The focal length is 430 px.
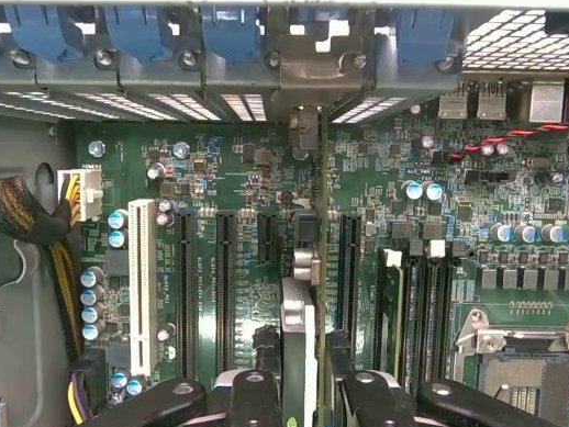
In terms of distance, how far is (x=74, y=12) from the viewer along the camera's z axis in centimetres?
9.3

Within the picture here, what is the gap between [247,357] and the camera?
225mm

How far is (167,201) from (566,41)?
169 mm

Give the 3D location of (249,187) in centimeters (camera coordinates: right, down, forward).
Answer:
(-1.7, -1.3, 21.4)

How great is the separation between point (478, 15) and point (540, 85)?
0.10 m

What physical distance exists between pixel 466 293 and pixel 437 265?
28mm

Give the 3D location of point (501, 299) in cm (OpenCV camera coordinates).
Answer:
(11.1, 4.4, 22.4)

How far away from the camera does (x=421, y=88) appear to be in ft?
0.34

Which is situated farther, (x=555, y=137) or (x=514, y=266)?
(x=514, y=266)

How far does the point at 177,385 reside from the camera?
0.10 m

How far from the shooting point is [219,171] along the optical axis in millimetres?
213

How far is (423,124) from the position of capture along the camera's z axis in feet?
0.69

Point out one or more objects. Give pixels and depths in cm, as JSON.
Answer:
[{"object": "gpu", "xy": [300, 340], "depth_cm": 14.3}, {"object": "CPU socket", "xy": [524, 357], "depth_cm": 22.6}, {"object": "motherboard", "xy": [223, 154], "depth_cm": 21.2}]

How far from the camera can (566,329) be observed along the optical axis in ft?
0.74

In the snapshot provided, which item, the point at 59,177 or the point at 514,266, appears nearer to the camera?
the point at 59,177

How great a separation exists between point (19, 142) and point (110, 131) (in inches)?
1.74

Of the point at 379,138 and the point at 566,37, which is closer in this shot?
the point at 566,37

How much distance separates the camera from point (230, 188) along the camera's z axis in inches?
8.43
